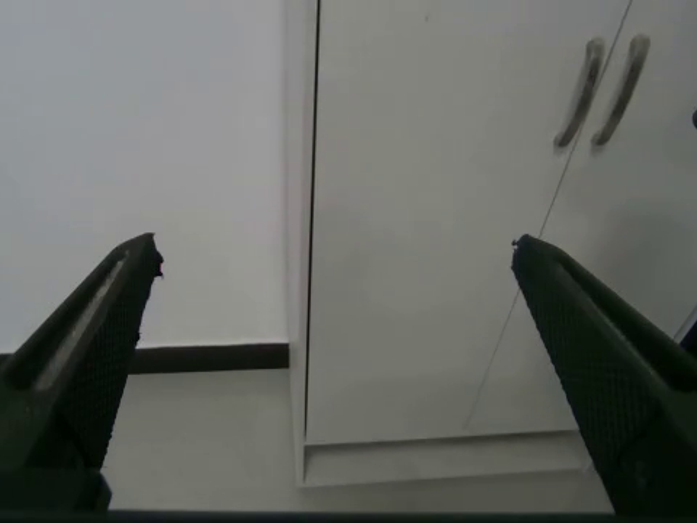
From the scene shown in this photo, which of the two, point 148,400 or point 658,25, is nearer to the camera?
point 658,25

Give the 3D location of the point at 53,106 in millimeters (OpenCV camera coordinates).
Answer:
(-334, -175, 496)

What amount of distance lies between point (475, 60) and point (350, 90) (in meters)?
0.087

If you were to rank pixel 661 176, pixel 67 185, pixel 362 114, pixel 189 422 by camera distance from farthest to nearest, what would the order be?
pixel 189 422, pixel 67 185, pixel 661 176, pixel 362 114

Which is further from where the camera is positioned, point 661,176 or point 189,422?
point 189,422

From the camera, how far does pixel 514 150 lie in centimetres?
37.4

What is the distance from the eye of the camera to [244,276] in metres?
0.671

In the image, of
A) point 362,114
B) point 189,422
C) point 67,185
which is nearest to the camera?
point 362,114

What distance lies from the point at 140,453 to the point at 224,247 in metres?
0.326

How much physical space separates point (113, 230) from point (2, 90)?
0.200m

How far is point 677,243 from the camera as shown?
0.456 metres

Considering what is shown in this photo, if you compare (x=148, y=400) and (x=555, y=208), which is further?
(x=148, y=400)

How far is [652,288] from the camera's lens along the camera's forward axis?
0.486 m

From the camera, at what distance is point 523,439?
0.746 metres

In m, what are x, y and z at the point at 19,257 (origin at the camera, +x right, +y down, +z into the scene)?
(-0.444, -0.005, 0.585)

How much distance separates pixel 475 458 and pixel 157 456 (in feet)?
1.542

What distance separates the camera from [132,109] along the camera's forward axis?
51.7cm

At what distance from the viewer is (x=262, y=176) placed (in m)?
0.587

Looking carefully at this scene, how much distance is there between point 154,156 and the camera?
55.0cm

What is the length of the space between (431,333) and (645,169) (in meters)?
0.231

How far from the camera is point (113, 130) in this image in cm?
52.4

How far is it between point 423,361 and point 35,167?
508 millimetres

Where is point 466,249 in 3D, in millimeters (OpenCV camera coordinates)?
(102, -11, 425)
